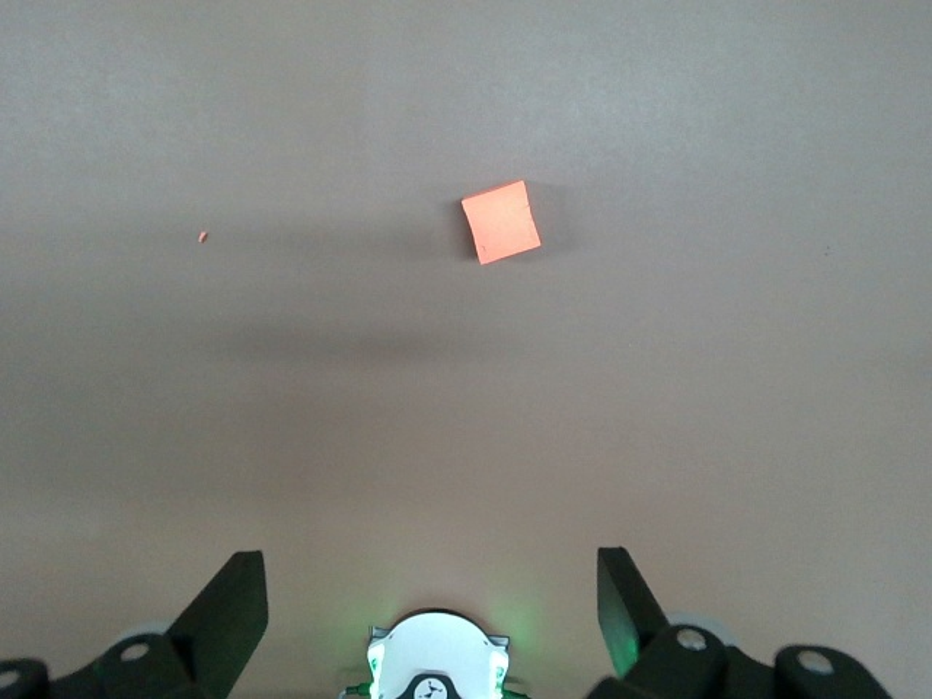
1. What would you say the width of the small matte orange foam cube @ (500, 217) is?
5.9 centimetres.
2. How far off is the small matte orange foam cube @ (500, 217) from whoever took this picture?
54.2 centimetres.
